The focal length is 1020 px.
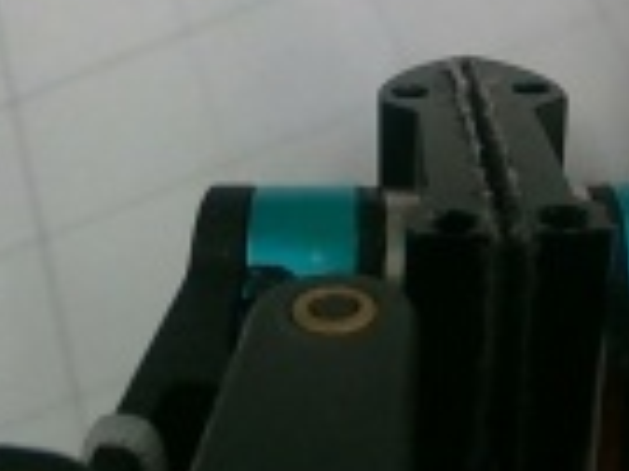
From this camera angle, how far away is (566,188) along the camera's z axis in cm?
7.6

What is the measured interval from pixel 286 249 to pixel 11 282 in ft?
0.18

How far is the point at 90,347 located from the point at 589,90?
2.50 inches

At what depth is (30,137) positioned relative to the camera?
12.7 cm

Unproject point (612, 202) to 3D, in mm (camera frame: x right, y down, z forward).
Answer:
(23, -3, 77)

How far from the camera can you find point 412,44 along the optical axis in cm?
12.0

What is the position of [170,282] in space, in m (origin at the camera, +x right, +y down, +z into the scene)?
(-0.016, 0.005, 0.117)

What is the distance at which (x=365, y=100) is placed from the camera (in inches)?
4.69

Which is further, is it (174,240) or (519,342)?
(174,240)

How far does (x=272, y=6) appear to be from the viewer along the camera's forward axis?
12.6 cm

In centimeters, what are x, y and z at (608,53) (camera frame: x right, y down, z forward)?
(3.4, -2.1, 11.5)

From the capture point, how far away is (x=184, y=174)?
0.397 ft

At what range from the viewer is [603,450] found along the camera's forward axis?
0.258 ft

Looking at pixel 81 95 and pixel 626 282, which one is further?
pixel 81 95

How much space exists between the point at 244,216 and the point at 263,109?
0.142 feet

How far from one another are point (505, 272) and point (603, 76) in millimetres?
49

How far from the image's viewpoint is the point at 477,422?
0.251 feet

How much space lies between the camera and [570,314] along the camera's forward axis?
7.3 cm

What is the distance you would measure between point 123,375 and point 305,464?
0.06m

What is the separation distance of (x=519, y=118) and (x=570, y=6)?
0.128ft

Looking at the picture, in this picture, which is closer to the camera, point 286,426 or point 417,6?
point 286,426
